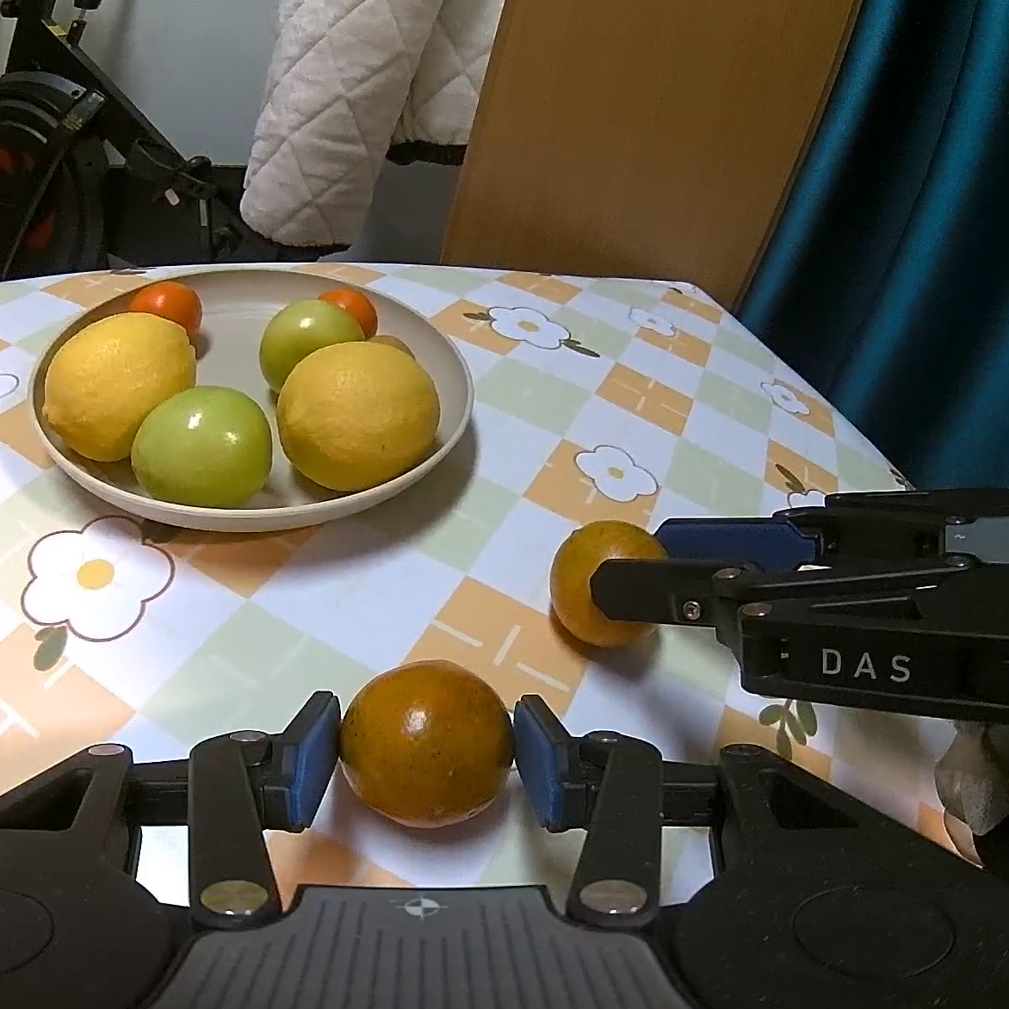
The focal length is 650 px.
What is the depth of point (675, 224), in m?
0.54
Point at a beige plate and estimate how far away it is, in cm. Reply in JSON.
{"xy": [239, 297], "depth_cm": 32.5}
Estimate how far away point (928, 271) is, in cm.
38.7
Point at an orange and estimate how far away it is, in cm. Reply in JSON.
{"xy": [426, 740], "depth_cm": 13.6}
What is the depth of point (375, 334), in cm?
30.4
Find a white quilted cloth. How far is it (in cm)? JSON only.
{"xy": [378, 60], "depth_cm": 55.2}
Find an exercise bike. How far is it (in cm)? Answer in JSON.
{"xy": [52, 173], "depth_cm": 83.1}
